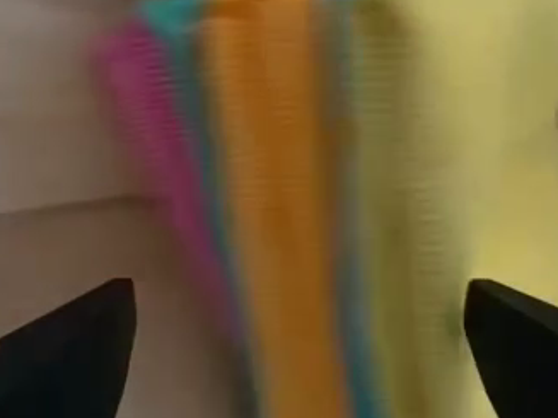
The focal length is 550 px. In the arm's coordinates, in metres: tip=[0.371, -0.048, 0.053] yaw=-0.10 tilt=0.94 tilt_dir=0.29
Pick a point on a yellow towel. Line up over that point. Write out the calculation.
Yellow towel: pixel (495, 33)
Where the gripper would land: (121, 279)
Error right in the picture ~ 0.050 m
Error up in the picture ~ 0.061 m
Picture right, in the arm's axes = (cos(yaw), sin(yaw)) = (cos(-0.10), sin(-0.10)) = (0.995, -0.100)
Picture up, in the arm's axes = (-sin(yaw), cos(yaw)) = (0.100, 0.995)
Move = error right * picture right + error up * picture up = 0.050 * (0.995, -0.100) + 0.061 * (0.100, 0.995) = (0.056, 0.056) m
Goal = tip + move = (0.371, -0.048) + (0.056, 0.056) = (0.427, 0.008) m
Length of the move = sqrt(0.056**2 + 0.056**2) = 0.079 m
Already lined up (within 0.02 m)? 0.079 >= 0.02, so no
